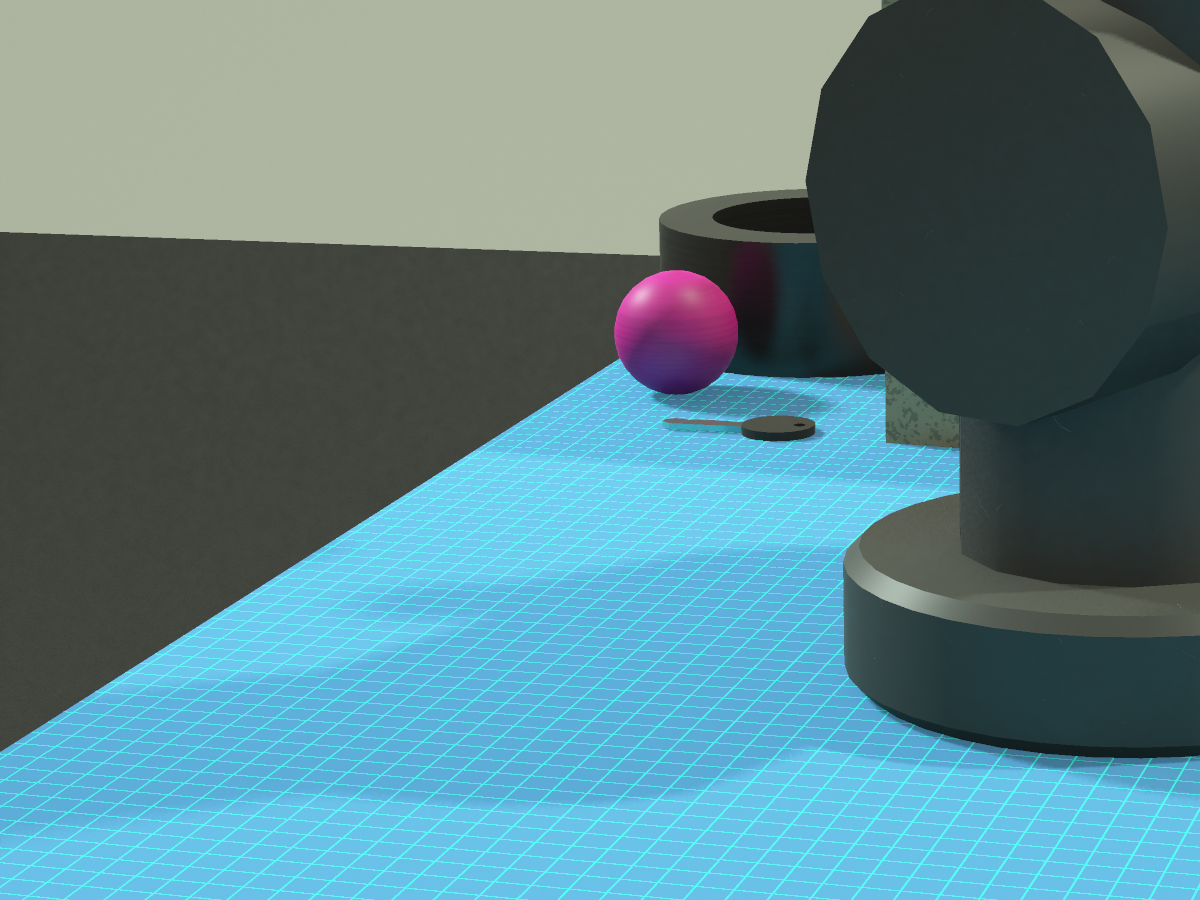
Check if the key at x=752, y=427 is closer to camera than pixel x=401, y=596. Yes or no? No
For the log: distance between pixel x=937, y=399 and the key at x=752, y=427 in centimeters? 31.8 cm
distance camera the ball at x=676, y=332
(Unit: centimeters) 122.7 cm
Tell me: pixel x=689, y=286 or pixel x=1117, y=260, which is nearer the camera? Pixel x=1117, y=260
I need the actual distance from pixel x=1186, y=684 to pixel x=537, y=260, not the on-screen one. (Unit: centimeters) 530.4 cm
Looking at this photo, what's the depth of pixel x=923, y=680 in centimeters? 87.5 cm
How far into the scene is pixel x=537, y=260, counting from the camera in centimeters? 613.4 cm
How far away does pixel x=937, y=399 sit from the point where this was shot in centimeters? 87.0 cm
